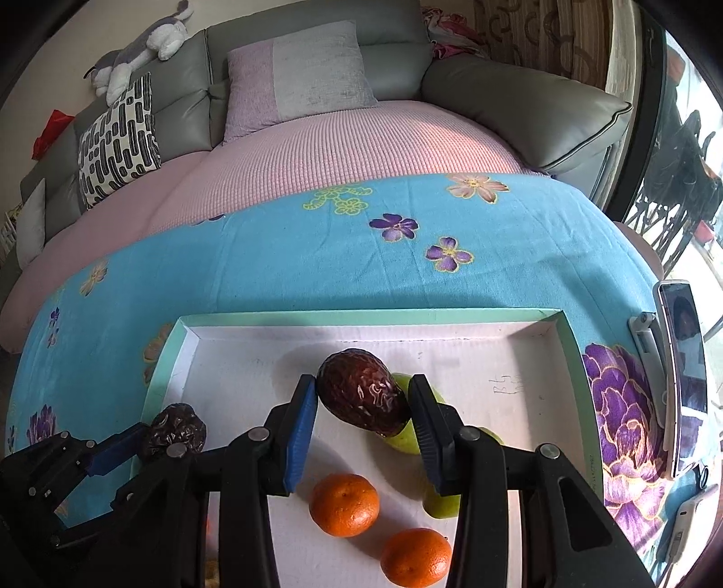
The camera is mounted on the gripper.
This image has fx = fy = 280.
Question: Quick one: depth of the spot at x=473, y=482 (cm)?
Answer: 5.7 centimeters

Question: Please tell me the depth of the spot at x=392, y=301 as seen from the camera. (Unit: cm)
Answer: 21.3 centimeters

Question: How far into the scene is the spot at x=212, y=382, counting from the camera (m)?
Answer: 0.186 meters

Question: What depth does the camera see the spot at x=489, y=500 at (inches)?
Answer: 2.0 inches

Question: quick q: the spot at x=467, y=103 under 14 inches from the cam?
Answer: no

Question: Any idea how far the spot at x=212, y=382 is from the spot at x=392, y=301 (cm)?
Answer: 15.4 centimeters

